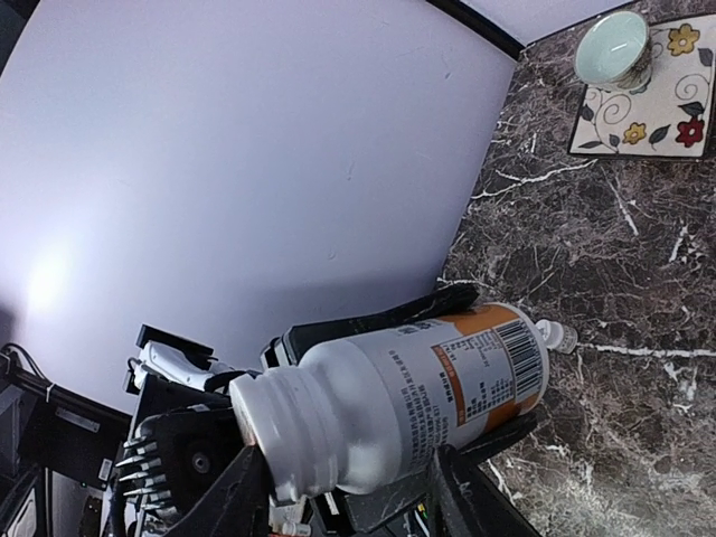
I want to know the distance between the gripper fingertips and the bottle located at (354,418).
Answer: 0.5 in
